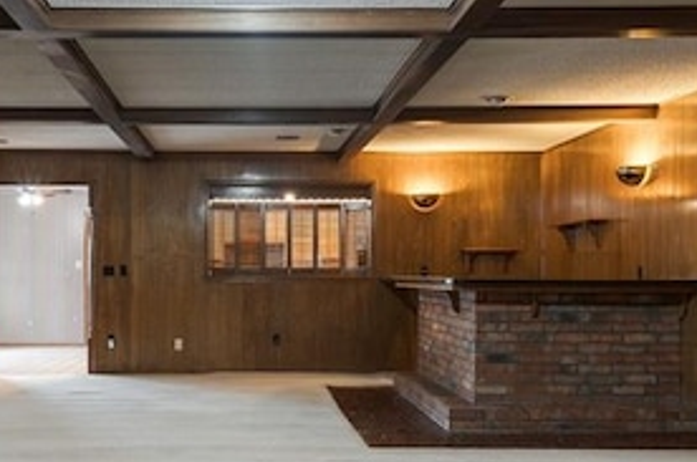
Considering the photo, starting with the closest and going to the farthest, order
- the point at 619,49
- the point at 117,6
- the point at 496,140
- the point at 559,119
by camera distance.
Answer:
the point at 117,6
the point at 619,49
the point at 559,119
the point at 496,140

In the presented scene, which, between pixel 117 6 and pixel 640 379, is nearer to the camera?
pixel 117 6

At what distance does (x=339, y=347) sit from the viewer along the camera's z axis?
833 cm

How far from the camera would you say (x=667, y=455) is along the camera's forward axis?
15.4ft

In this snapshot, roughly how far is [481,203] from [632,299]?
3.10m

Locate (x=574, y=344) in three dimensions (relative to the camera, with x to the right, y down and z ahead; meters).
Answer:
(1.50, 0.78, 5.51)

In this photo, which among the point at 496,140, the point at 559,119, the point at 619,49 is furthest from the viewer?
the point at 496,140

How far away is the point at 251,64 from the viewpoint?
4.96 metres

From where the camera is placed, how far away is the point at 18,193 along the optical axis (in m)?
11.2

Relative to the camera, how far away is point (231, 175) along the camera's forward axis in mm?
8238

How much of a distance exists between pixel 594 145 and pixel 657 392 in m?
2.61

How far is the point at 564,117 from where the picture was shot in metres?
6.52

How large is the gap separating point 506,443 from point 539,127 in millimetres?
3284

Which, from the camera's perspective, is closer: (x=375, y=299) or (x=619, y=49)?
(x=619, y=49)

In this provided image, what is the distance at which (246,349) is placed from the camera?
8220 millimetres

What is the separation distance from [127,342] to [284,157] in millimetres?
2536

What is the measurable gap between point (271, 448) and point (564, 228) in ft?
14.7

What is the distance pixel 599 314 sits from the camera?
5.60 metres

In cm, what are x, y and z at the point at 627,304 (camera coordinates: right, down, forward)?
(187, 52, 562)

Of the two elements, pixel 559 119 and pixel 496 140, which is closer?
pixel 559 119

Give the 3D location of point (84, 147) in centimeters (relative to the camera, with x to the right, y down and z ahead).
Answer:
(-270, -84, 785)

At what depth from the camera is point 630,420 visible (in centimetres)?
544

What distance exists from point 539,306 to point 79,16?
3.43m
